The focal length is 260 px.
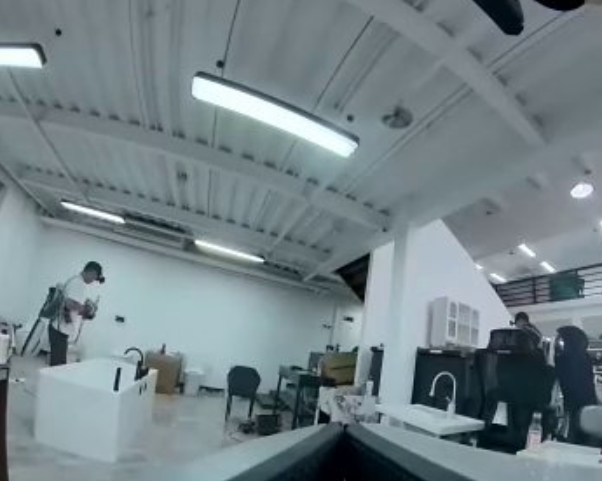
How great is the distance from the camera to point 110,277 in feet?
14.329

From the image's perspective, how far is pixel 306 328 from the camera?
5.169 metres

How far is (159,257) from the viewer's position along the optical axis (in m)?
4.814

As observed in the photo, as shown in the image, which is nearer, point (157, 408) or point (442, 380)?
point (442, 380)

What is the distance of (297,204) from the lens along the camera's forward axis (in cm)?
338.7

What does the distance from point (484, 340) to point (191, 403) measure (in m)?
4.927

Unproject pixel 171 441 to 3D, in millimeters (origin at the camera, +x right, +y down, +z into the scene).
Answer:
(-1294, 1809, 1928)

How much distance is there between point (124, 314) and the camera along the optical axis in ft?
13.964

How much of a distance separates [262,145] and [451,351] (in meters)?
2.503

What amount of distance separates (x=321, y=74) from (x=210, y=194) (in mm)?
2290

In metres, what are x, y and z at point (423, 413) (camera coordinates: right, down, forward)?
(0.878, 1.244, 1.506)

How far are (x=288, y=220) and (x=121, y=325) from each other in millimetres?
3532

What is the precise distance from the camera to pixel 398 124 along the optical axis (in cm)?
149.0

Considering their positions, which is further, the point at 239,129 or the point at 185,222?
the point at 185,222

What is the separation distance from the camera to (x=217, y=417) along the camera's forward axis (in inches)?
115.88

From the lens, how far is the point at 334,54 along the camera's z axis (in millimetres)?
1582

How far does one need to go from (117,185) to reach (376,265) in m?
3.861

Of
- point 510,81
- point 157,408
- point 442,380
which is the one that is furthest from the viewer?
point 157,408

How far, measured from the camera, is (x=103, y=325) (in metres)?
4.063

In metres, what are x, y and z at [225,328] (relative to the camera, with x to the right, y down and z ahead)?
(-1.435, 1.599, 4.694)

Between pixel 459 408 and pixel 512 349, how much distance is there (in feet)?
2.332

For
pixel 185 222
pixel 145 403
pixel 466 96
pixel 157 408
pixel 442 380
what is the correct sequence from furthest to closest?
1. pixel 185 222
2. pixel 157 408
3. pixel 145 403
4. pixel 442 380
5. pixel 466 96

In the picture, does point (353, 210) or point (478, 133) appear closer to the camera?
point (478, 133)
